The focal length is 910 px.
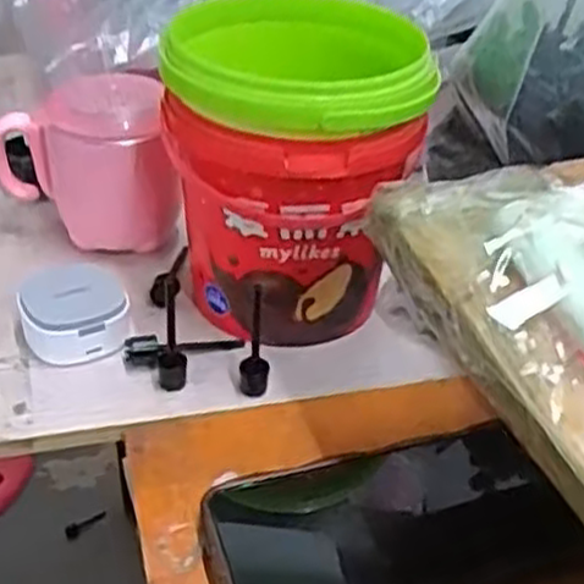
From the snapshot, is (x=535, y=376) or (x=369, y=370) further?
(x=369, y=370)

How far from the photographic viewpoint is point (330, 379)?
481 millimetres

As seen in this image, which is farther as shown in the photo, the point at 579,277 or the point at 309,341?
the point at 309,341

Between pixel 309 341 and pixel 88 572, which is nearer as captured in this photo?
pixel 309 341

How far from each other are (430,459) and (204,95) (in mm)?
271

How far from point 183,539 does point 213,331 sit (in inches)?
5.57

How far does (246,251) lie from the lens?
46.0 centimetres

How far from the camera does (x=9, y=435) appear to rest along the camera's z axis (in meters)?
0.43

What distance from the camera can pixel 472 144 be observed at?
1.760 feet

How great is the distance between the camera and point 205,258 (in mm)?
493

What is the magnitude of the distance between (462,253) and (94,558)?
102.6cm

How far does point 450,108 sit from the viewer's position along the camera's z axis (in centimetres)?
52.5

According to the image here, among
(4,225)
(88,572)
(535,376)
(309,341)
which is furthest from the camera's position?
(88,572)

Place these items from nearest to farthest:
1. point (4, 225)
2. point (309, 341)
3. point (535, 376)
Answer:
point (535, 376) → point (309, 341) → point (4, 225)

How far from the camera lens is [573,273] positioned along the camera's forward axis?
0.963 ft

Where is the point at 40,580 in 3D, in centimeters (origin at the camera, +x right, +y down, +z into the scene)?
(-33.1, 38.1, 120.4)

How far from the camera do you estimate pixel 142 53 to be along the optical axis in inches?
22.50

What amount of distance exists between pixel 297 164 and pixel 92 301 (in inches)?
5.32

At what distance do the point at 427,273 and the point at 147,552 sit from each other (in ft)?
0.54

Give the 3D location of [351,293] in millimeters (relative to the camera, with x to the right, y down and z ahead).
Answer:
(32, 1, 485)

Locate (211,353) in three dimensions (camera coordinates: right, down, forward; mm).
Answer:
(-43, 33, 485)

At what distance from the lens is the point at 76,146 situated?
1.689ft

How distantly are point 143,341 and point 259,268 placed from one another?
72 millimetres
